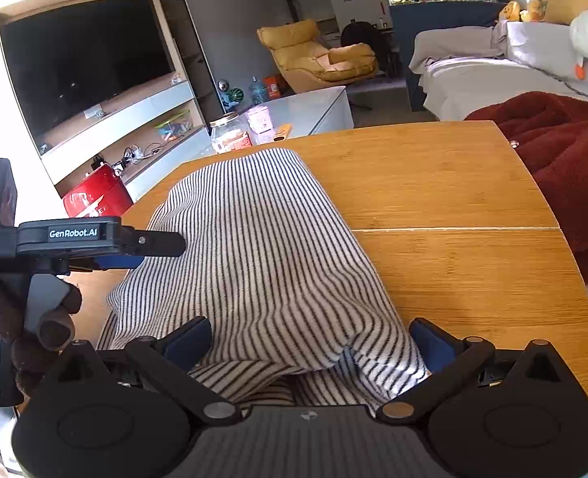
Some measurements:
Which is farther out, the spot at (358, 141) or the spot at (454, 262)?
spot at (358, 141)

Which object, the spot at (447, 302) or the spot at (186, 10), has more distance to the camera?
spot at (186, 10)

camera to the spot at (533, 276) distance pls
I need it in cm. Number only.
14.8

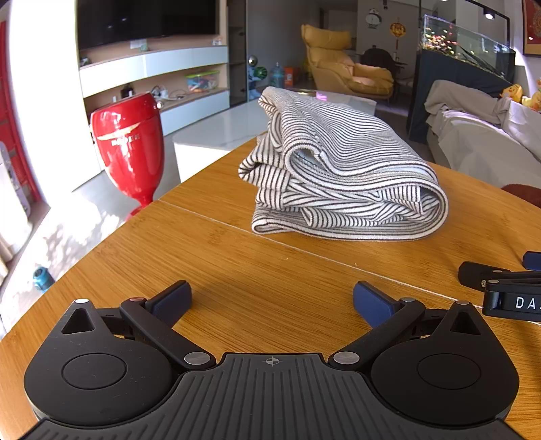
Which is farther out, the spot at (449, 224) or the spot at (67, 299)?
spot at (449, 224)

Which object, the spot at (64, 200) or the spot at (232, 51), has more distance to the camera?
spot at (232, 51)

camera to the spot at (58, 191) distance pls
I need it in cm. Number only.
127.3

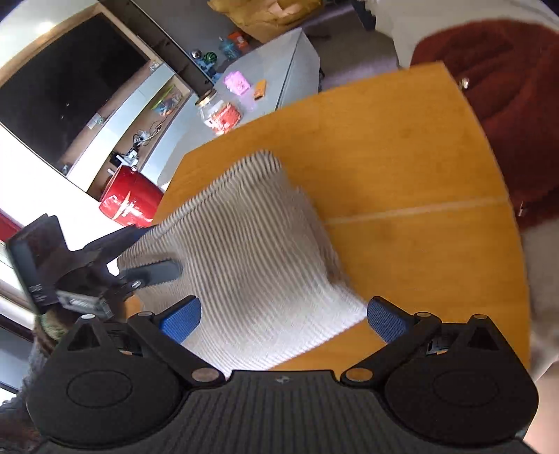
Which is farther out, the spot at (447, 208) or the spot at (111, 106)?
spot at (111, 106)

Which object, the spot at (72, 154) or the spot at (233, 75), has more distance to the camera?
spot at (72, 154)

camera to the spot at (299, 15) distance pls
I need it in cm. Number only.
157.8

